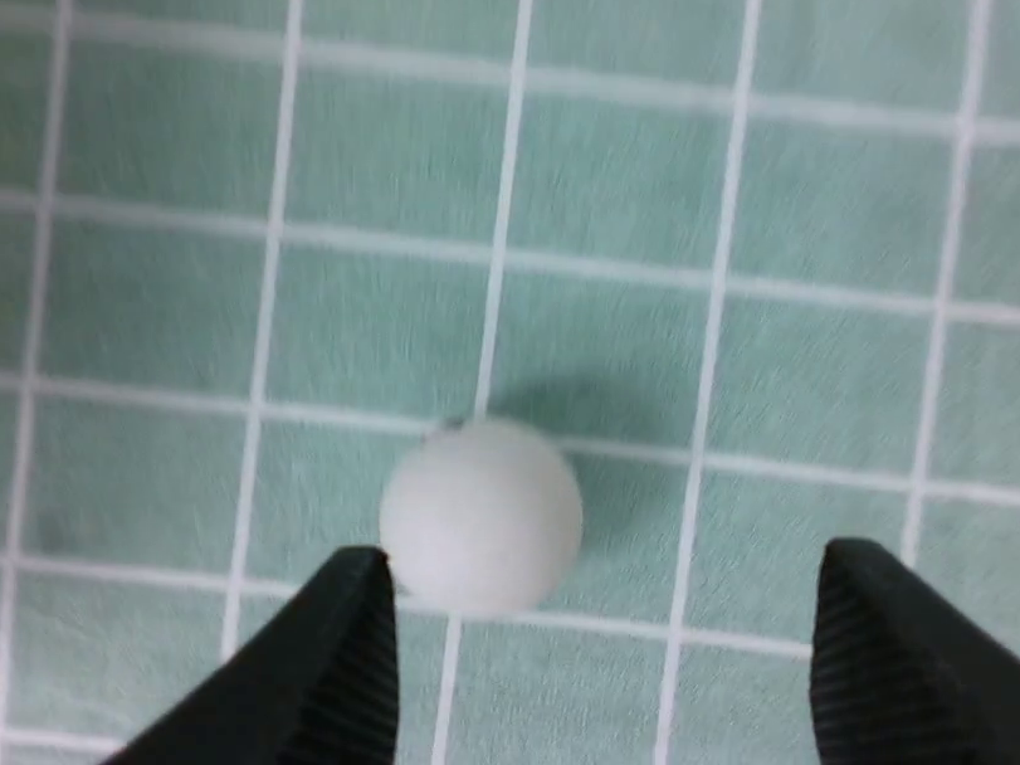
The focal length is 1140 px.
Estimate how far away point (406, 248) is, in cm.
25.1
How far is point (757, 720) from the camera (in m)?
0.26
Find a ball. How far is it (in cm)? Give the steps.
Pixel: (481, 515)
Opposite edges: (379, 517), (582, 517)
Size in pixels = 582 - 379 = 203 px
True size: about 4.1 cm
Distance from the camera = focal length * true size / size in pixels = 1140 * 4.1 / 203 = 23.0 cm
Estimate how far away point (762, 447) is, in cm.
25.4
